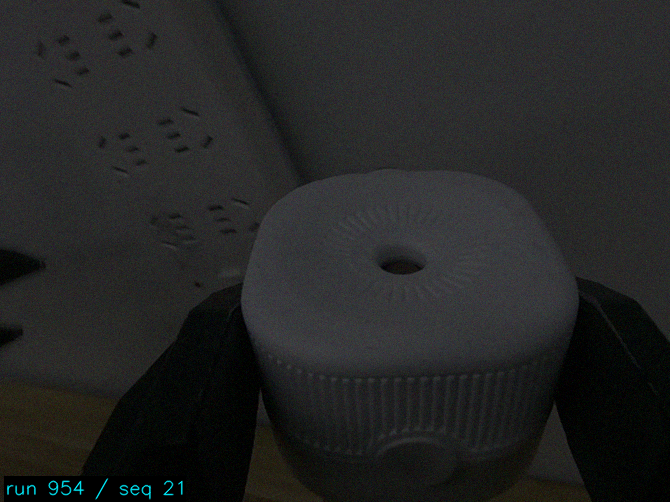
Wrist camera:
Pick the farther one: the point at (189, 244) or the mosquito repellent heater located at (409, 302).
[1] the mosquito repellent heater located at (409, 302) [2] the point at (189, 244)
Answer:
[2]
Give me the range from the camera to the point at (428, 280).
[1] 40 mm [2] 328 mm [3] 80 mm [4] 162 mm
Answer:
[3]
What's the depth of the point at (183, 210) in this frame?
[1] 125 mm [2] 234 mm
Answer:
[2]
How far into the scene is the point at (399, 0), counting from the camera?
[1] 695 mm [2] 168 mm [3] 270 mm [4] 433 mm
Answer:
[2]
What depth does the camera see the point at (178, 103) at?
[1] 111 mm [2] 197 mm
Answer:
[2]
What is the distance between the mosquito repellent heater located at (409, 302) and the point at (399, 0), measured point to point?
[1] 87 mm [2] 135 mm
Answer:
[2]
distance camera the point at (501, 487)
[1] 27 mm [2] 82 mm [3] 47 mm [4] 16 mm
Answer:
[2]
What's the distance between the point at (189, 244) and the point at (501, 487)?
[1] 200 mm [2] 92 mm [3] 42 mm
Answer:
[1]
